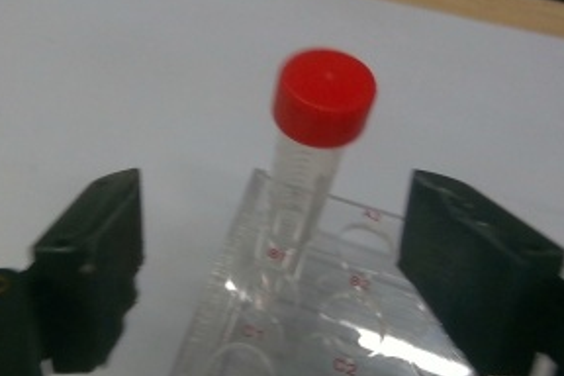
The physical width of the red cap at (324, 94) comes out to 1.9 cm.
